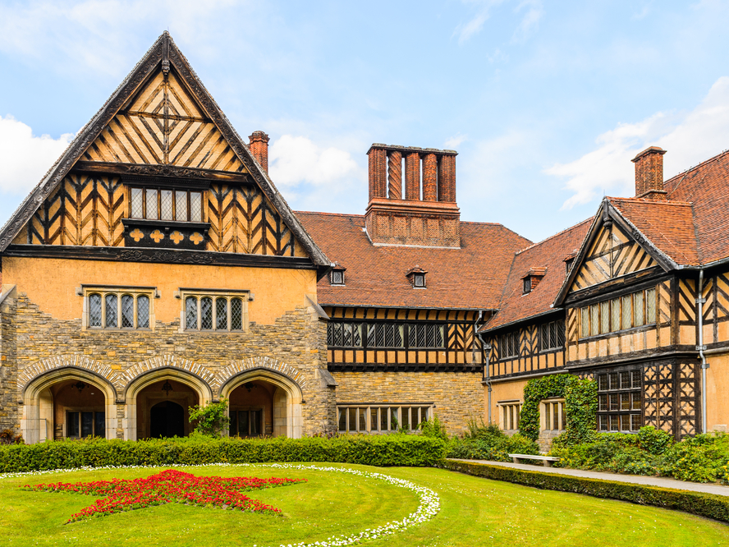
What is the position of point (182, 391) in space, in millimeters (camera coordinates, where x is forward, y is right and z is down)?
(25866, -6152, 3985)

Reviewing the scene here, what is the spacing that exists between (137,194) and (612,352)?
15.3m

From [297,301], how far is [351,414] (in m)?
7.59

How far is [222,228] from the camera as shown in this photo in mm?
24776

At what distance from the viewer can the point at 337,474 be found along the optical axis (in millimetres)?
18853

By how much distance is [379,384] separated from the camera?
31041mm

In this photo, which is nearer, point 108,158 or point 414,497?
point 414,497

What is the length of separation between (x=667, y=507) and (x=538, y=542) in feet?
13.4

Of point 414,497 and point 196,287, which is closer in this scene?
point 414,497

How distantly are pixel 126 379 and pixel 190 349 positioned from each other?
213cm

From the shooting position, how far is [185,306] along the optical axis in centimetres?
2428

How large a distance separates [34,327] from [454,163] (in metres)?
20.7

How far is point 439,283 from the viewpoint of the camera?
3279 cm

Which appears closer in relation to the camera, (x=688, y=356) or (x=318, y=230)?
(x=688, y=356)

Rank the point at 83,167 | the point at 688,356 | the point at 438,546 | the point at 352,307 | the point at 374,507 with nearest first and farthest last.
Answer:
the point at 438,546 → the point at 374,507 → the point at 688,356 → the point at 83,167 → the point at 352,307

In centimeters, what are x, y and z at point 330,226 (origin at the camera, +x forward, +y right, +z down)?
(3502, -156, -216)

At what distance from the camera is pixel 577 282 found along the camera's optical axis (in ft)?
81.1

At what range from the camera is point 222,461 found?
21298 mm

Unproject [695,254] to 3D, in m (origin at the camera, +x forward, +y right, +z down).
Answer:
(20.34, 8.74, -0.51)

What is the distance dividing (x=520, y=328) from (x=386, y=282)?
19.7 feet

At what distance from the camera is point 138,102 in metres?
24.4

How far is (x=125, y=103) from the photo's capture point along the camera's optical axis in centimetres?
2407

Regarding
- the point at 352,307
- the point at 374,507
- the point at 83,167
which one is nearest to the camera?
the point at 374,507
